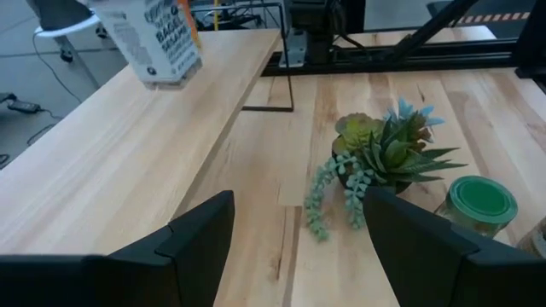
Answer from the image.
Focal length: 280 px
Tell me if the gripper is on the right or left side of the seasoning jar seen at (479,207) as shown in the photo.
Left

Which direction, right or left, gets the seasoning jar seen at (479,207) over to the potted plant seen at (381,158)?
Left

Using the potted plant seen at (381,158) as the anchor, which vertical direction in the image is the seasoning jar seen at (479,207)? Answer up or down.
Down

